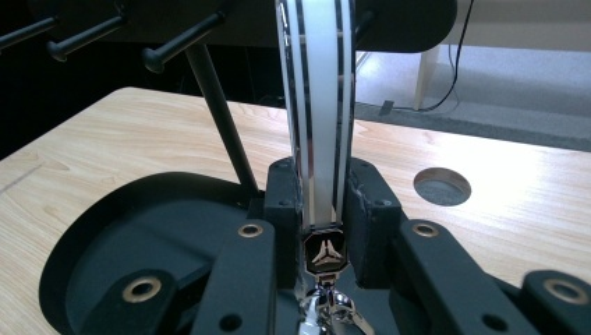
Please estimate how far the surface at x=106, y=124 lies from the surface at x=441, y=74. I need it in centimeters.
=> 149.6 centimeters
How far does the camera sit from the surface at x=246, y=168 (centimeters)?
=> 22.6 centimeters
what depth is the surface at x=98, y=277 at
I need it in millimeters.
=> 258 millimeters
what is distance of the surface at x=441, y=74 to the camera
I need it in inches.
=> 58.6 inches
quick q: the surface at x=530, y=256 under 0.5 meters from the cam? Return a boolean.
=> true
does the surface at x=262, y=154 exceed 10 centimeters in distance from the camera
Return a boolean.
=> true
